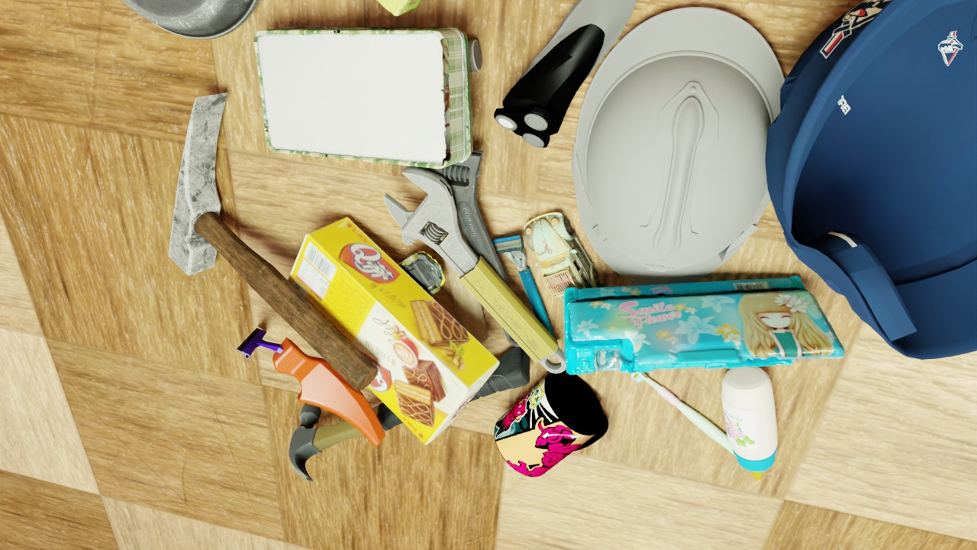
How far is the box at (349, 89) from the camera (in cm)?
62.2
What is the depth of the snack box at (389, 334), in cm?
73.6
